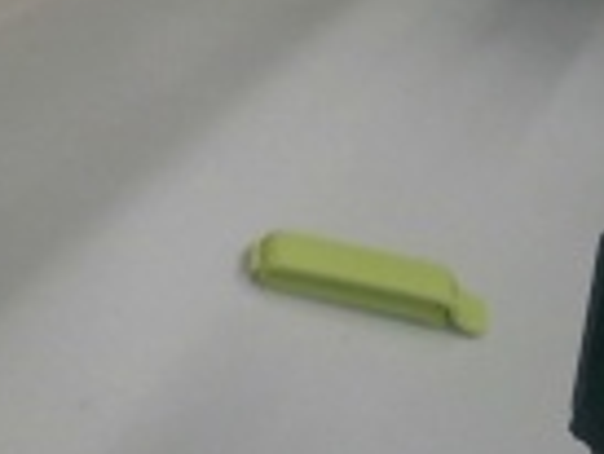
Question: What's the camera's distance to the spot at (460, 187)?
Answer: Roughly 31.6cm.

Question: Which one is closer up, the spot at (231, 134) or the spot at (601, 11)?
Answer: The spot at (231, 134).

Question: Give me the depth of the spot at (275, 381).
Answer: Roughly 24.4cm.

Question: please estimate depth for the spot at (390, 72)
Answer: Roughly 34.5cm.

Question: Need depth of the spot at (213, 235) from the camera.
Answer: Roughly 27.0cm.

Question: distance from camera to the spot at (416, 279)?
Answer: Roughly 26.5cm.

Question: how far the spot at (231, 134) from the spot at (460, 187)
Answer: Roughly 7.6cm.

